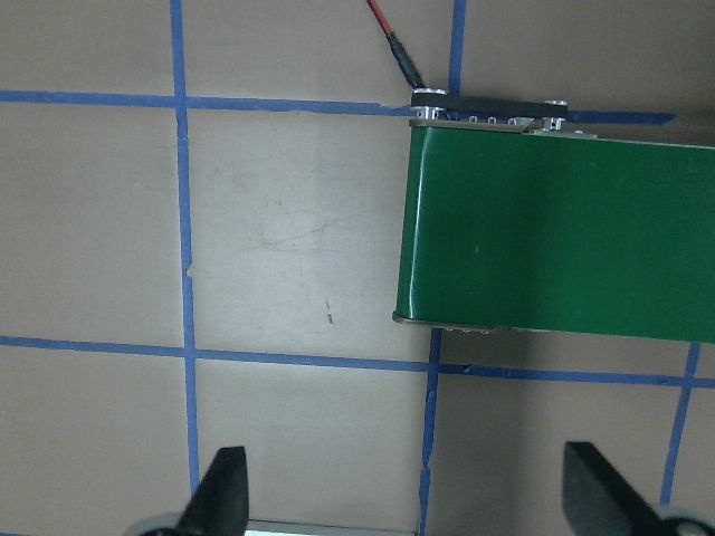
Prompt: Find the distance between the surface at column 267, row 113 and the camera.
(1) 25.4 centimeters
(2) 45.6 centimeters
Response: 2

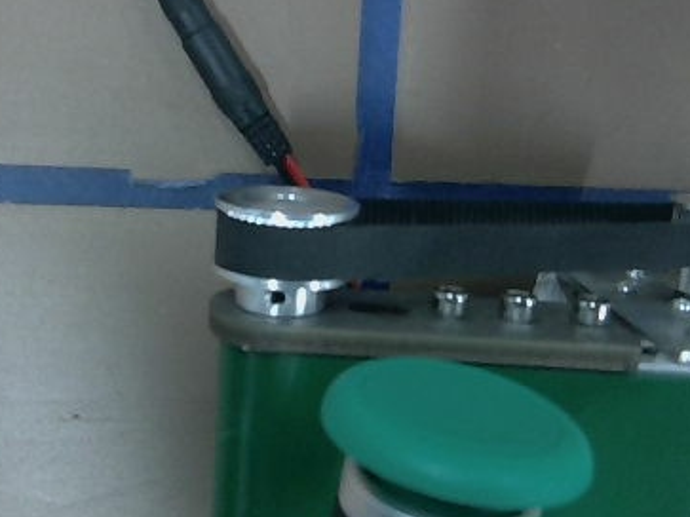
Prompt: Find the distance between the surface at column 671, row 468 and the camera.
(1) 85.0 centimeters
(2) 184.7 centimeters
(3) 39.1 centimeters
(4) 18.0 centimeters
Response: 4

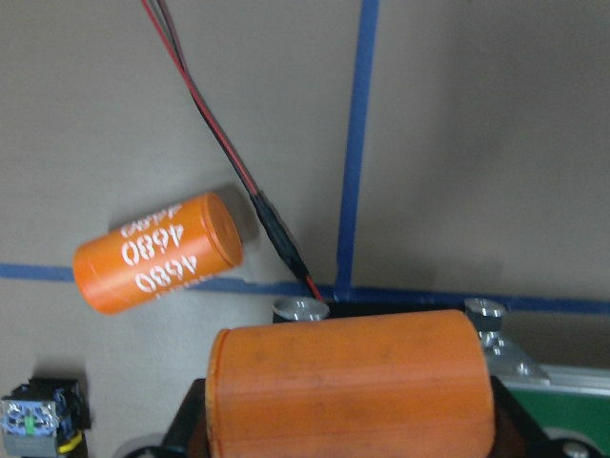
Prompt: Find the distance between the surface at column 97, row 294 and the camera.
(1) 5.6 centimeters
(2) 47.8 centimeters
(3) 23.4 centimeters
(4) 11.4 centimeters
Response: 3

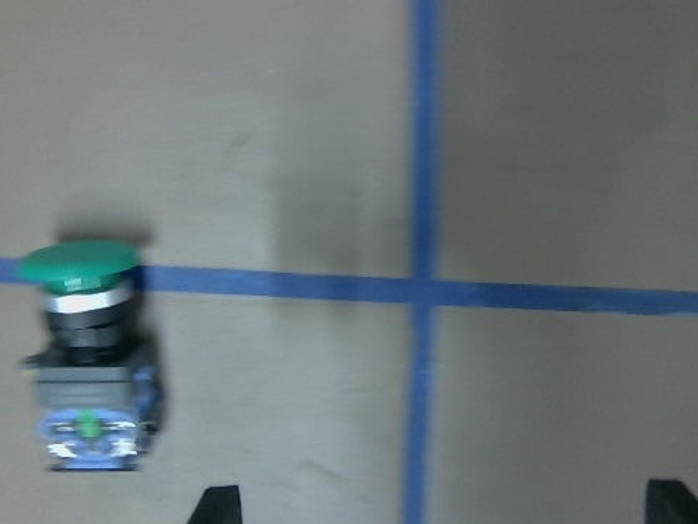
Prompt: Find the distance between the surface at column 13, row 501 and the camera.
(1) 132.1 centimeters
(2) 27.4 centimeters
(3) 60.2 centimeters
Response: 2

